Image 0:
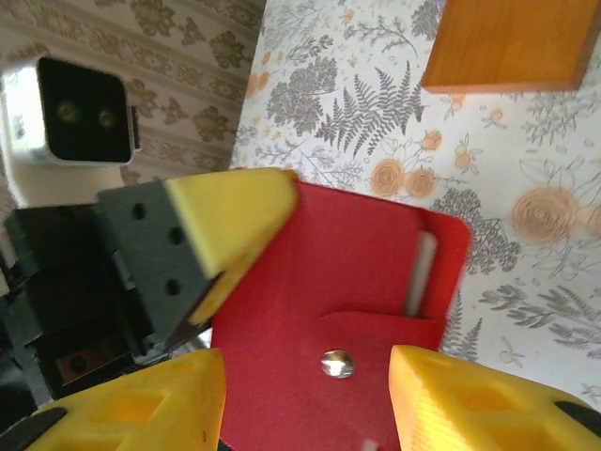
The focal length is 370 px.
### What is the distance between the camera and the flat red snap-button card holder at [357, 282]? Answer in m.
Approx. 0.119 metres

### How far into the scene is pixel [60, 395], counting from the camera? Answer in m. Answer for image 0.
Approx. 0.119 metres

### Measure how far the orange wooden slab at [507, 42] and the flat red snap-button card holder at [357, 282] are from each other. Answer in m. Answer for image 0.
Approx. 0.259 metres

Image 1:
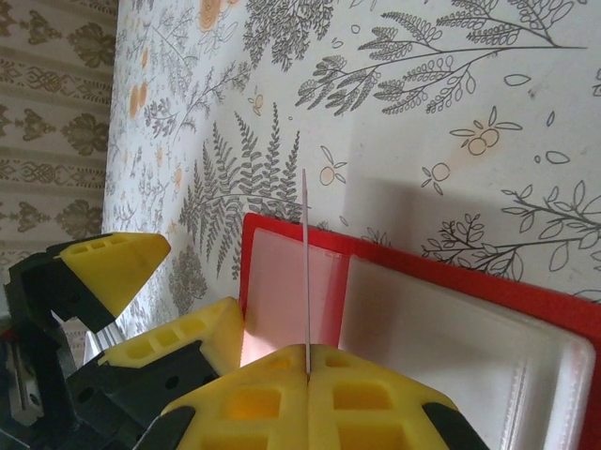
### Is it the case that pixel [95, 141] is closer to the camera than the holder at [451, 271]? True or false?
False

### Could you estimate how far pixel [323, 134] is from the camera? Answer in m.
Approx. 0.155 metres

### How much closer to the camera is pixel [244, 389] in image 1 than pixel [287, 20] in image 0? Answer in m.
0.495 metres

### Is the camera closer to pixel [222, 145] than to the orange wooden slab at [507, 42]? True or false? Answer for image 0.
False

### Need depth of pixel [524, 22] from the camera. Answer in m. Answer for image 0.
Approx. 0.266 metres

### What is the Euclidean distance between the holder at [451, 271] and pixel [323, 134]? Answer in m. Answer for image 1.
Approx. 0.080 metres

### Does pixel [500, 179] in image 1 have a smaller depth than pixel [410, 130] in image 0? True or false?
True

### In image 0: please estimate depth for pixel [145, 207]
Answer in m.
Approx. 0.120 metres

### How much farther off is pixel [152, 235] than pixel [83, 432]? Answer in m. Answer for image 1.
Approx. 0.102 metres

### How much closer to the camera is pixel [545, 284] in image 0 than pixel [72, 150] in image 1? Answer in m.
0.338 metres

